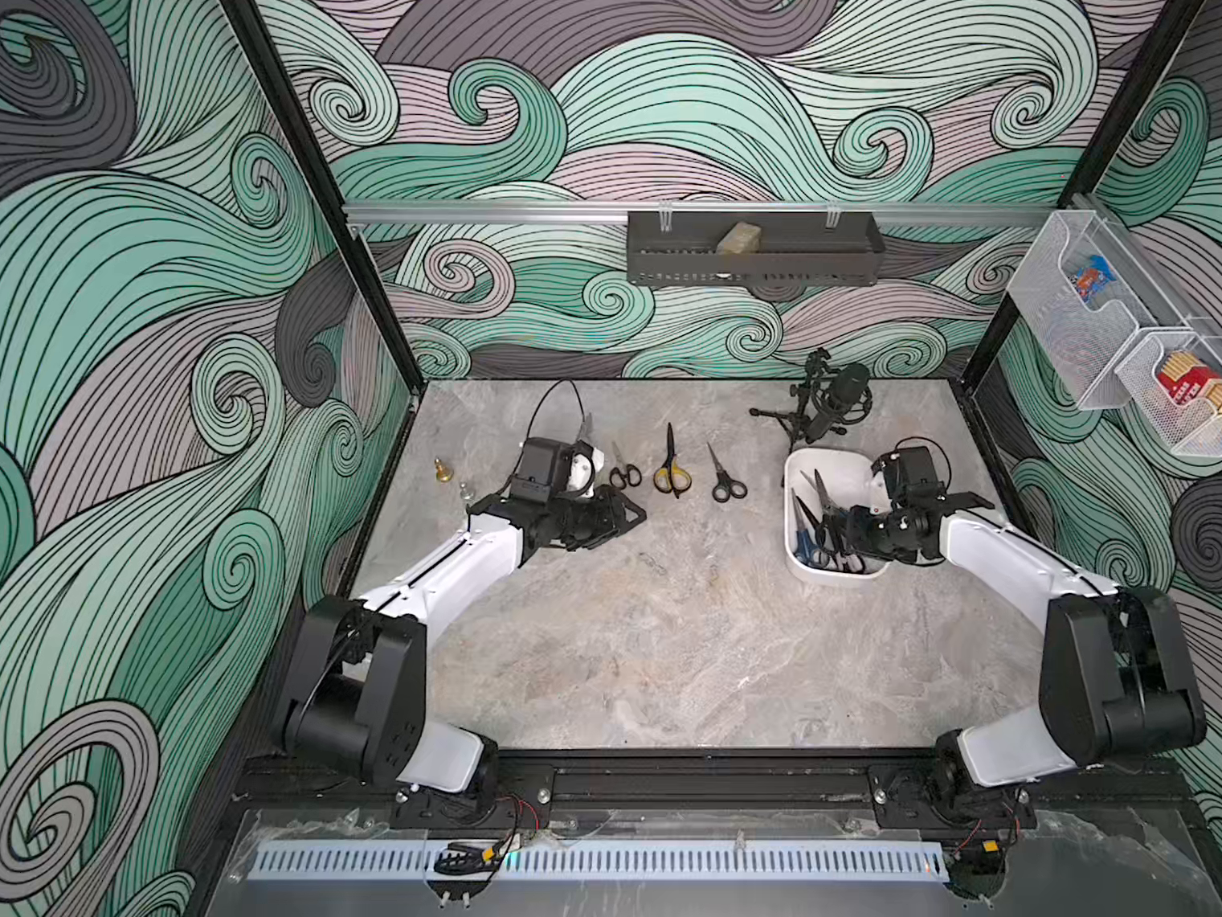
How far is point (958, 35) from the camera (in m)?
0.800
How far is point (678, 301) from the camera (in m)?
1.130
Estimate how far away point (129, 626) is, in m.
0.608
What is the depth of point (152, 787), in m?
0.634
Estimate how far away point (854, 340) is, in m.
1.212
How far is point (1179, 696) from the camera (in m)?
0.447
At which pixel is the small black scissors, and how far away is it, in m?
(621, 474), 1.087 m
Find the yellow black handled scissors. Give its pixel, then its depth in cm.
(671, 475), 107.0 cm
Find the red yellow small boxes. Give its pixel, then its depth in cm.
(1187, 377), 67.5 cm
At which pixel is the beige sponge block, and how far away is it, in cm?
(741, 238), 93.6 cm
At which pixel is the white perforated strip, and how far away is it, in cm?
(735, 859), 71.1 cm
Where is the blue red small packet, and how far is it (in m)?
(1089, 280), 0.859 m
